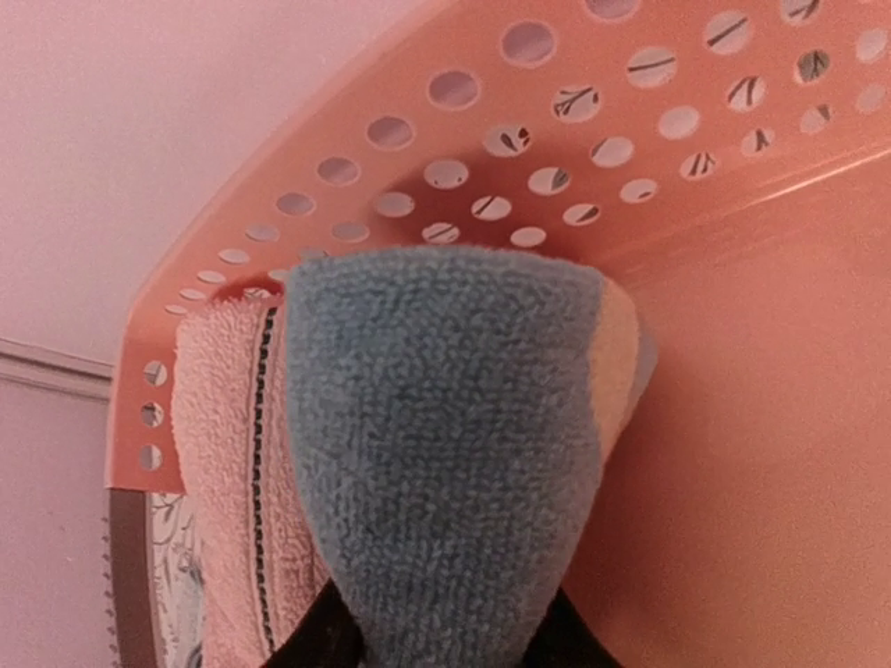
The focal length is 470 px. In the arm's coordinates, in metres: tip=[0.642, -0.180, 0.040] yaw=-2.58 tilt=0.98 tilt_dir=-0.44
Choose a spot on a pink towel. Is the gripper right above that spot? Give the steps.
Pink towel: pixel (261, 564)
Spot straight below the gripper: (517, 549)
Gap right in the image: about -0.038 m
Gap up in the image: about -0.003 m
Image right, in the arm's axes = (cos(yaw), sin(yaw)) = (cos(-2.58), sin(-2.58)) = (-0.846, -0.533)
Image up, in the arm's axes = (-sin(yaw), cos(yaw)) = (0.533, -0.846)
Move = gap right * image right + gap up * image up = -0.038 * (-0.846, -0.533) + (-0.003) * (0.533, -0.846) = (0.031, 0.023) m
Target = tip + move = (0.642, -0.180) + (0.031, 0.023) = (0.673, -0.157) m
Distance to move = sqrt(0.031^2 + 0.023^2) = 0.039 m
Lined up (within 0.02 m)? 0.039 >= 0.02, so no
